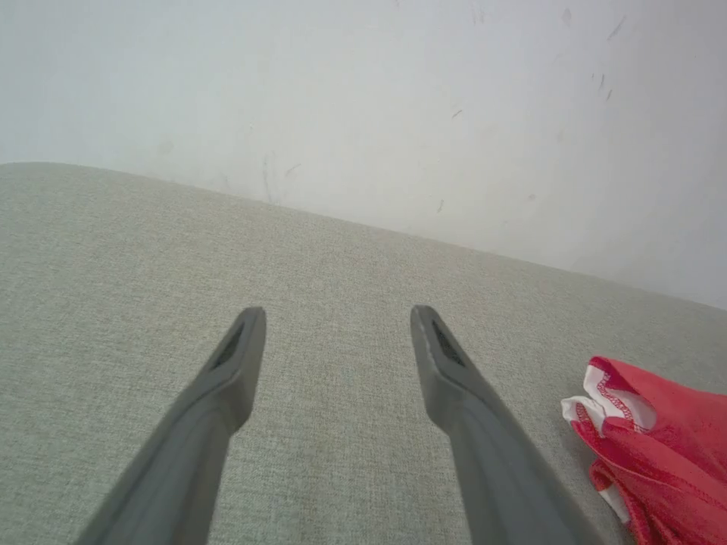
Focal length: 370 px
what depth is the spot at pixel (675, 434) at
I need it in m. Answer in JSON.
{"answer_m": 0.212}
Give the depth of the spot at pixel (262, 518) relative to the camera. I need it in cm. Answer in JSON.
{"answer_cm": 16.3}
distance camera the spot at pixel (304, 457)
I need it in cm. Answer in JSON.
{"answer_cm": 18.6}
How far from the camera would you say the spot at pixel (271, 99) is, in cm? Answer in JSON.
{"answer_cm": 48.1}
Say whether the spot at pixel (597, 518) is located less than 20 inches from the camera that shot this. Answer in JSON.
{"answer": true}
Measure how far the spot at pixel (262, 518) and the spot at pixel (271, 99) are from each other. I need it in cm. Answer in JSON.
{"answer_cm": 46.9}
